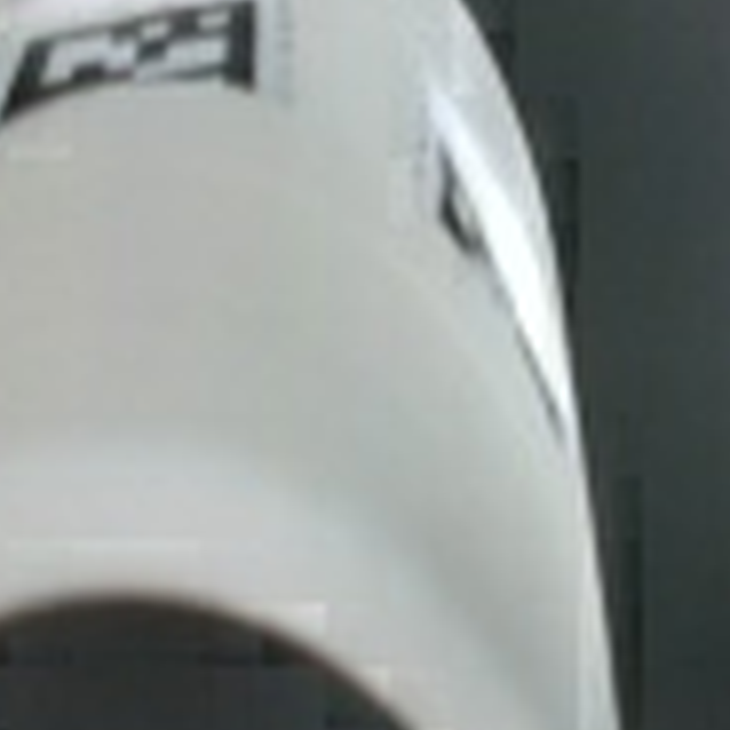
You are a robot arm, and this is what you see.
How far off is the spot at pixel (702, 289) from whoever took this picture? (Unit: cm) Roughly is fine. Looks like 23 cm.
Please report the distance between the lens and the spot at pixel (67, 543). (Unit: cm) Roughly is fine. It's 8 cm away.
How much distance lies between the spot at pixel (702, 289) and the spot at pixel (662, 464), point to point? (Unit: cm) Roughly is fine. ~2 cm
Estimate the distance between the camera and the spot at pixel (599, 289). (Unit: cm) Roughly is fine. Around 23 cm.
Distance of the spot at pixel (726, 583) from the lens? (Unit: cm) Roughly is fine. 23 cm.
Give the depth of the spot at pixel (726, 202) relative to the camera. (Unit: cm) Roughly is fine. Looks like 23 cm.
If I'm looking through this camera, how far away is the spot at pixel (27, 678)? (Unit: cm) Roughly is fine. The spot at pixel (27, 678) sits about 23 cm away.
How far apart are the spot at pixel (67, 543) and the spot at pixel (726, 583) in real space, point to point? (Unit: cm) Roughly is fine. Best guess: 18 cm.
